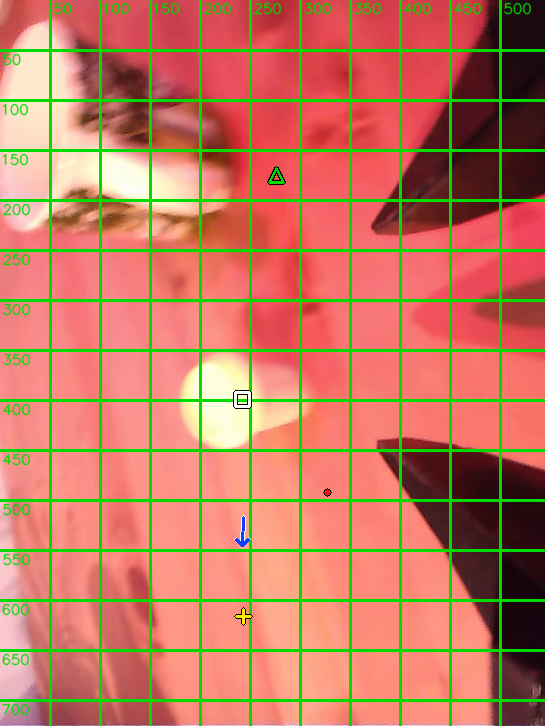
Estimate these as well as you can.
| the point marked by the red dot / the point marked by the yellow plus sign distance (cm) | 9 |
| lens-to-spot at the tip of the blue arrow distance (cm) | 25 |
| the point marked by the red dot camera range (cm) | 21 |
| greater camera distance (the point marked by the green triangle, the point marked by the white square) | point marked by the green triangle |
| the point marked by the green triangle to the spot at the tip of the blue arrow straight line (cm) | 17 |
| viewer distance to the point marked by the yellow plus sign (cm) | 25 |
